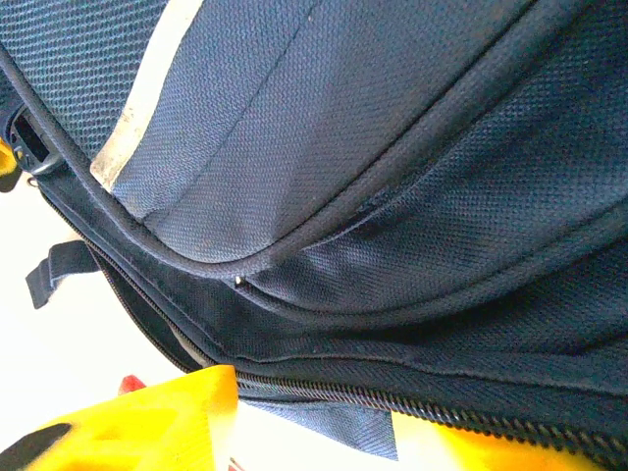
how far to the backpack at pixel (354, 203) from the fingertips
approximately 45 mm
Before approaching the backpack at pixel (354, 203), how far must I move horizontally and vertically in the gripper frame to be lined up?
right 8 mm, then up 43 mm
